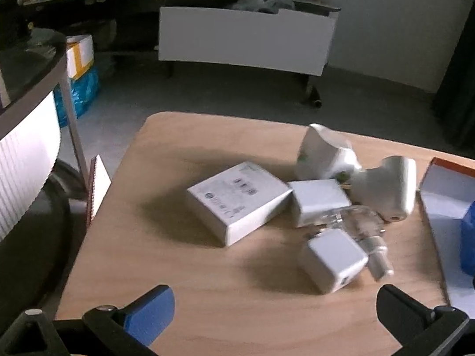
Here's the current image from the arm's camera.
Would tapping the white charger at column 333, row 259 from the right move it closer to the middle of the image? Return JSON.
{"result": "yes"}
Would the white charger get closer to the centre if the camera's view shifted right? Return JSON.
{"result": "yes"}
